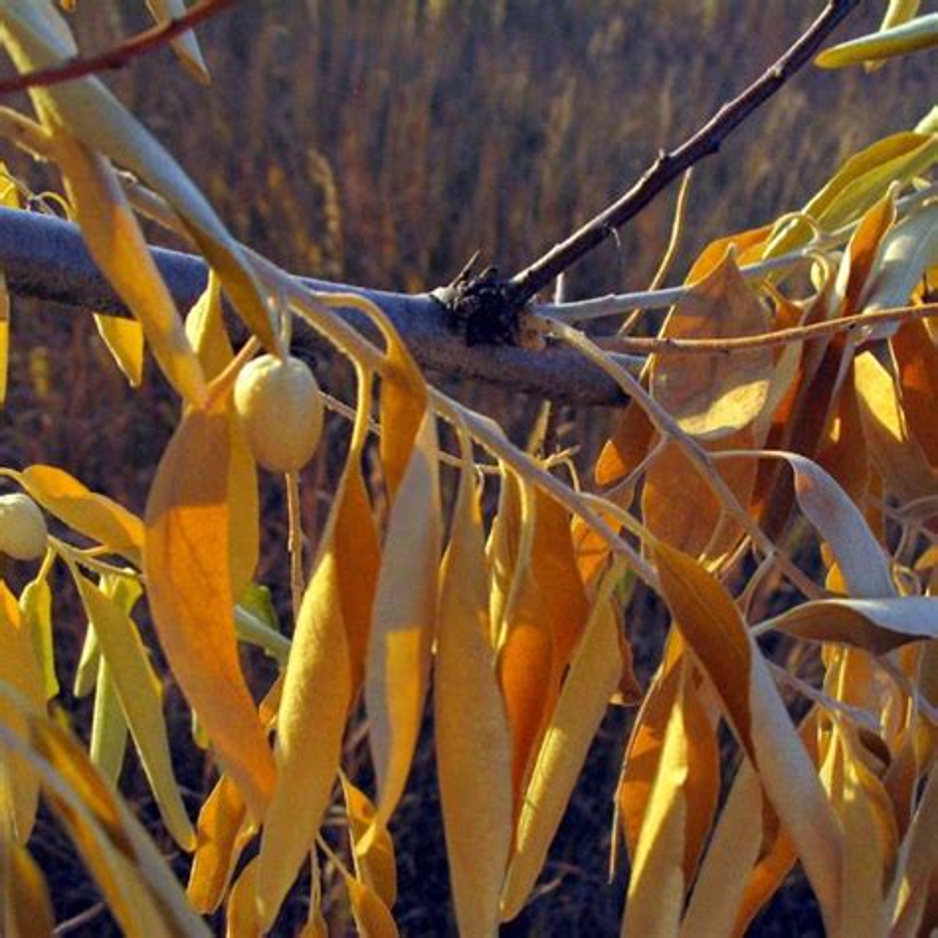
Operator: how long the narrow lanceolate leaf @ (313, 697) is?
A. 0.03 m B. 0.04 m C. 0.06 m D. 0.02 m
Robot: C
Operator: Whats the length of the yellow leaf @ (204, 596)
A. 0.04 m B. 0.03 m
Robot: A
